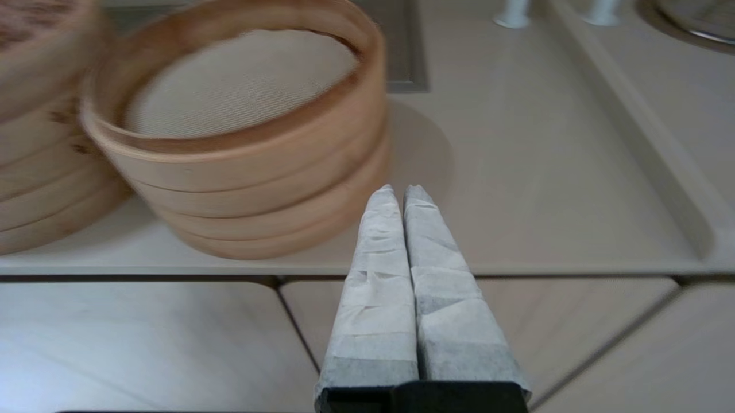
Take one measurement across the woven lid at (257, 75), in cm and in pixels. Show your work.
Real size ≈ 23.4 cm
Opposite edges: (126, 123), (344, 45)
Size in the image = √((344 - 126)² + (123 - 45)²) = 232 px
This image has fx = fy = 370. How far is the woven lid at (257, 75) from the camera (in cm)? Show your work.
Distance = focal length · real size / size in the image = 370 · 23.4 / 232 = 37.3 cm
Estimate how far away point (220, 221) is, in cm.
31.0
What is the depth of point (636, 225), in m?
0.355
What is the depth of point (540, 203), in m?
0.380
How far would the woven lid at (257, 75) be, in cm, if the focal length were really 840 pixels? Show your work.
Distance = focal length · real size / size in the image = 840 · 23.4 / 232 = 84.7 cm
